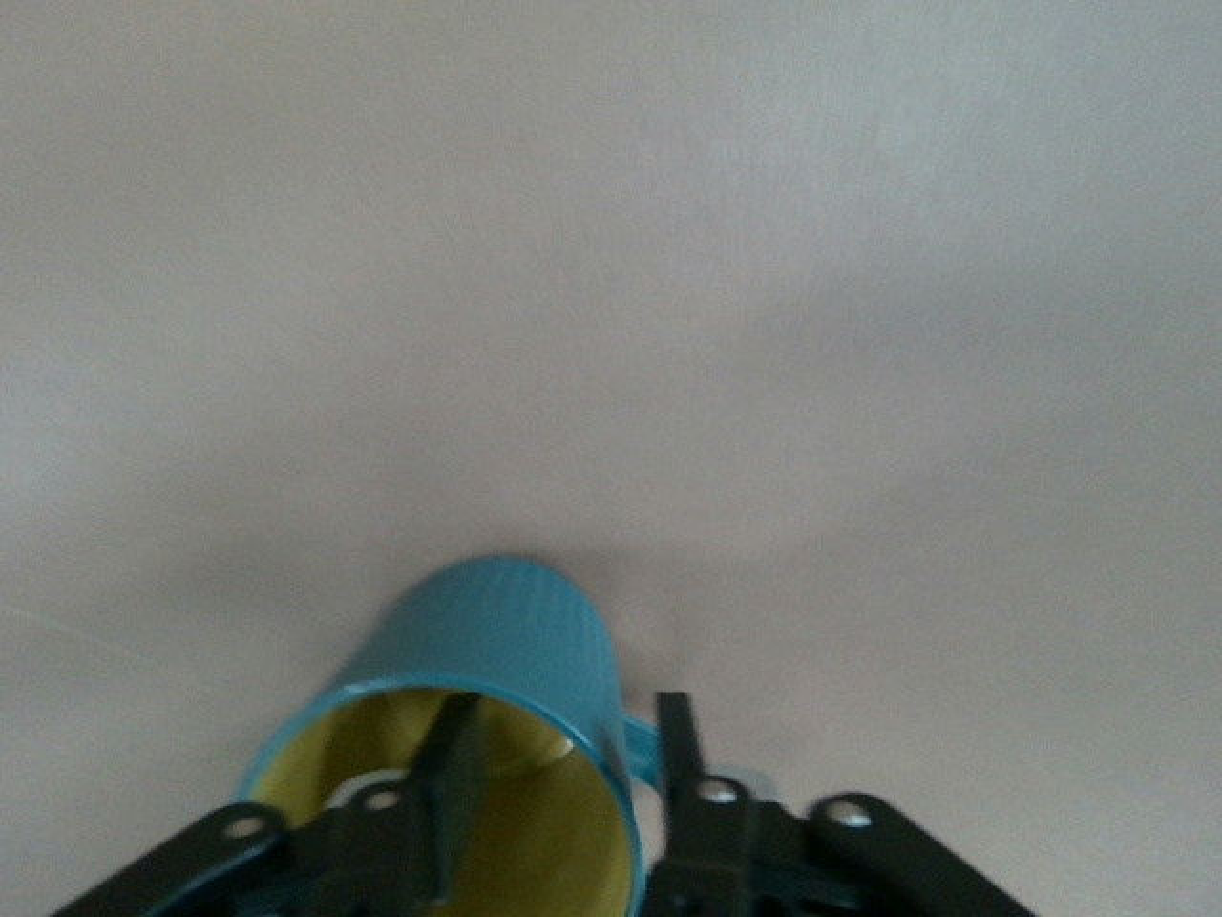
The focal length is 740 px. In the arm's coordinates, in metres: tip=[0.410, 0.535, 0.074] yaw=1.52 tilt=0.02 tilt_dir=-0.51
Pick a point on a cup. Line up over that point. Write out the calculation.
Cup: at (499, 619)
Where the gripper would land: (581, 621)
Error right in the image ≈ -0.016 m
Error up in the image ≈ 0.019 m
Image right, in the arm's axes = (cos(yaw), sin(yaw)) = (cos(1.52), sin(1.52)) = (0.051, 0.999)
Image up, in the arm's axes = (-sin(yaw), cos(yaw)) = (-0.999, 0.051)
Move = error right × image right + error up × image up = -0.016 × (0.051, 0.999) + 0.019 × (-0.999, 0.051) = (-0.020, -0.015) m
Goal = tip + move = (0.410, 0.535) + (-0.020, -0.015) = (0.390, 0.520) m
Length of the move = √((-0.020)² + (-0.015)²) = 0.025 m
Lined up before moving (within 0.02 m)? 0.025 ≥ 0.02, so no
